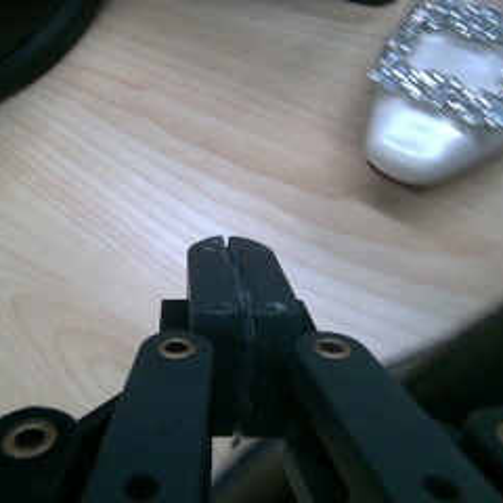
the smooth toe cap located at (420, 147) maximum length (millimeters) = 38
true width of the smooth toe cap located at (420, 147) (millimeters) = 27
